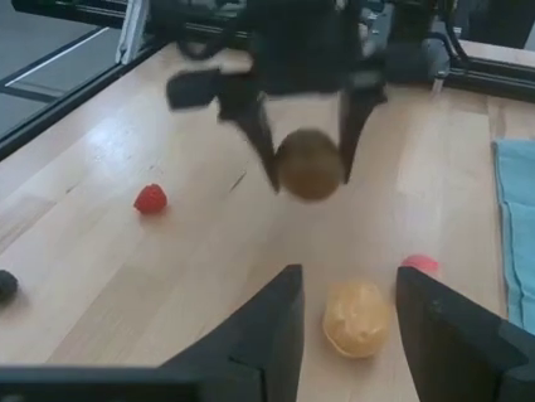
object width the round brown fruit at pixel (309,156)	2.1 inches
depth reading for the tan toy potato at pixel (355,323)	10.0 inches
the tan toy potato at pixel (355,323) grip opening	1.6 inches
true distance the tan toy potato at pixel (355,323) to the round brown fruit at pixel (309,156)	4.8 inches
